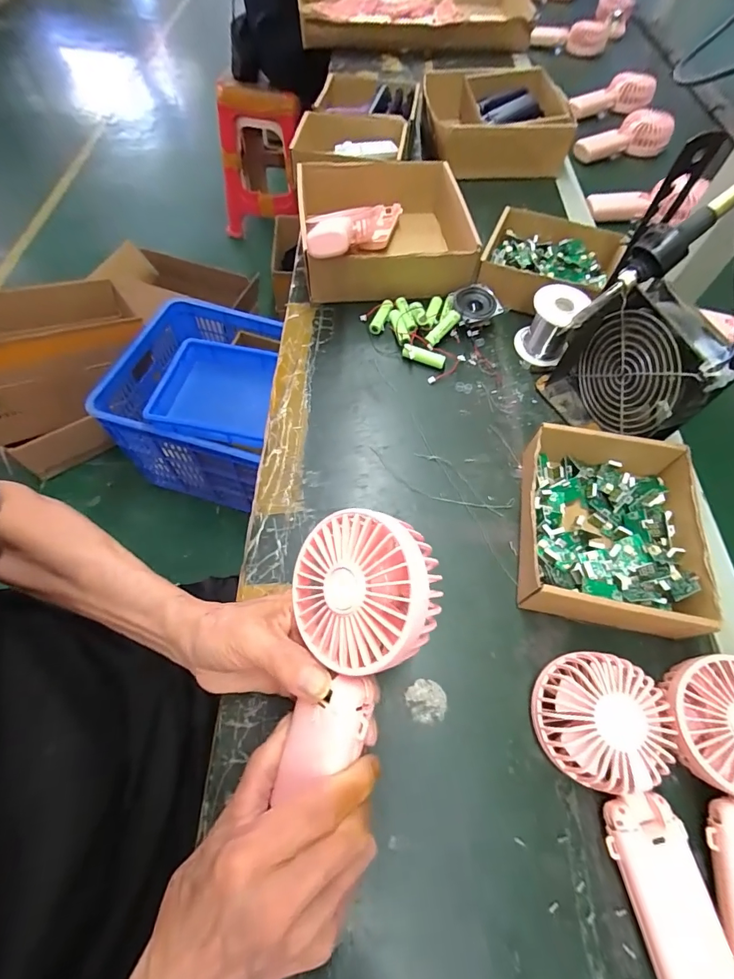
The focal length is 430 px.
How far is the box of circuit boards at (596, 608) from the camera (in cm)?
37.8
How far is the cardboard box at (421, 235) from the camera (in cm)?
55.1
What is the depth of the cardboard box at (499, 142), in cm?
72.0
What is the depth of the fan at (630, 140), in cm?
77.4
